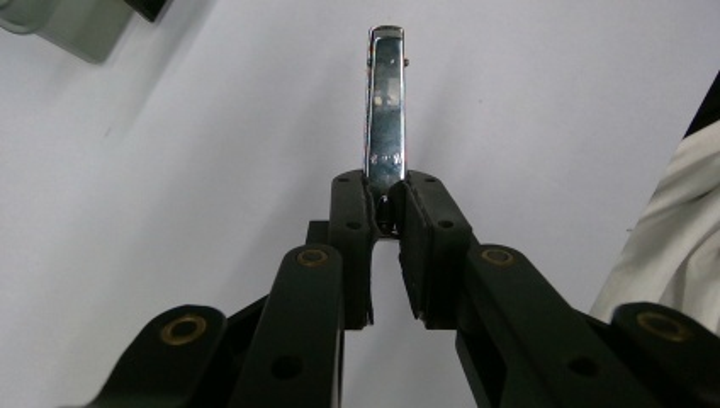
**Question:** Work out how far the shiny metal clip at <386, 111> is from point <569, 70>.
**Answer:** roughly 9.8 centimeters

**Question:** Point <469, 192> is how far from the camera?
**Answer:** 14.4 centimeters, roughly.

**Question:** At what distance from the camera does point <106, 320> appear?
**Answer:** About 13.8 centimeters.

